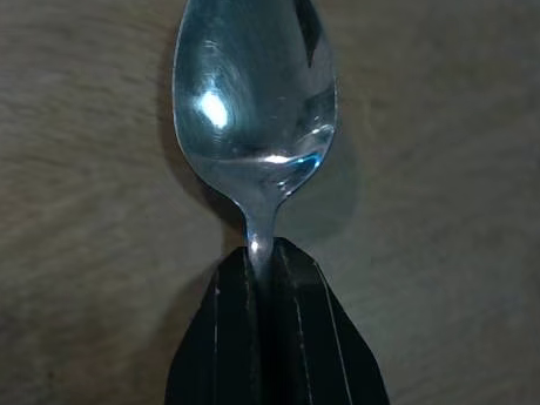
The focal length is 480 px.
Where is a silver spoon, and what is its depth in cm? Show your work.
Pixel: (252, 61)
Edge pixels: (174, 116), (336, 109)
Size in the image = sqrt((336 - 174)**2 + (116 - 109)**2) = 162 px
Physical size ~ 3.7 cm
Depth = focal length * physical size / size in the image = 480 * 3.7 / 162 = 11.0 cm
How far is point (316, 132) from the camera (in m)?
0.11
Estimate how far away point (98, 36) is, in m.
0.11
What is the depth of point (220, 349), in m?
0.08
